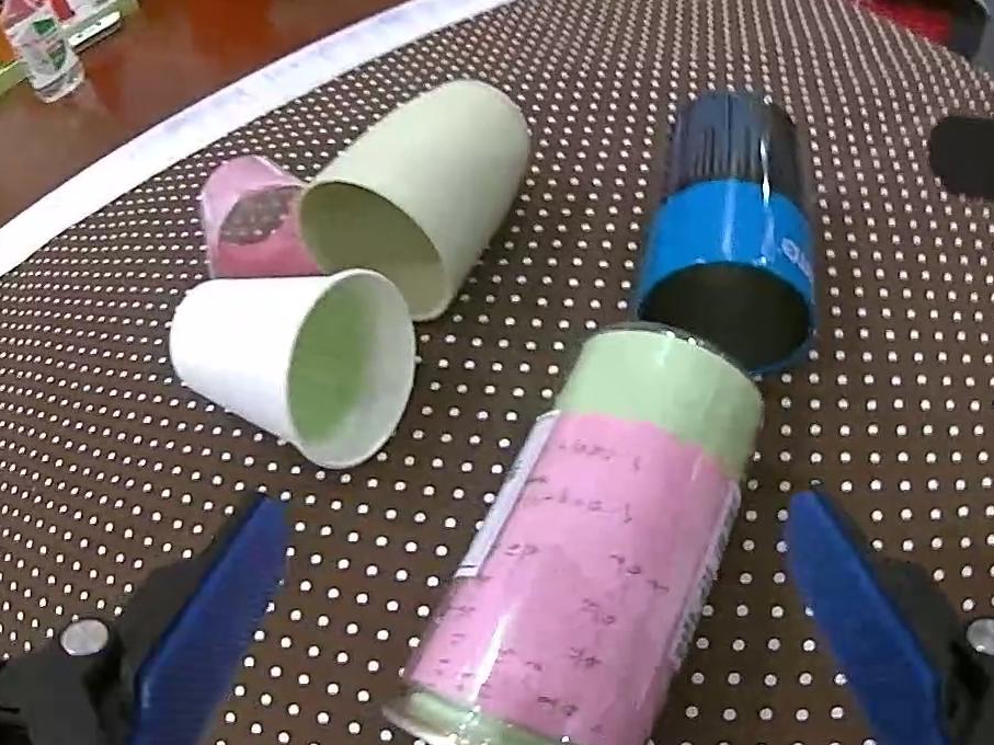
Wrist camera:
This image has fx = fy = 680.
Q1. Suppose a robot drags the white paper cup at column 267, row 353 a little to the left. Relative to the image, is that away from the centre or toward the centre?
A1. Away from the centre

Q2. Suppose a robot must pull the white paper cup, not push it, so it ends up further off-centre in the image. Which side of the white paper cup should the gripper hold, left or right?
A2. Left

